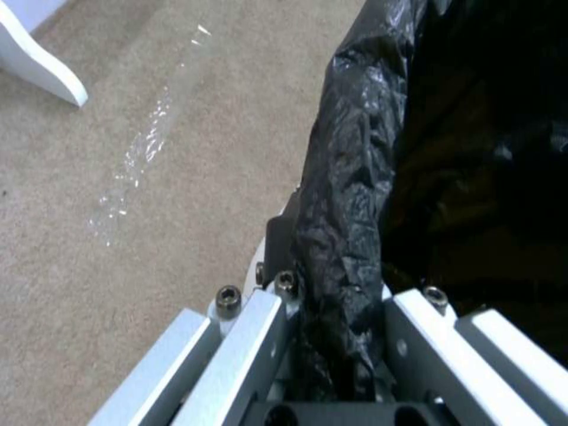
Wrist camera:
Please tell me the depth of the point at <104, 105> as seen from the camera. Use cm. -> Maybe 53.4cm.
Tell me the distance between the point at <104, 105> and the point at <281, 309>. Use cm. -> roughly 58.3cm
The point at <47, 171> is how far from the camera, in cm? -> It's about 45.8cm away.
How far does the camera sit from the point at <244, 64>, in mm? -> Close to 676mm.
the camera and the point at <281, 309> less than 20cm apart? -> Yes
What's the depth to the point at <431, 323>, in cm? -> Its depth is about 7.6cm.
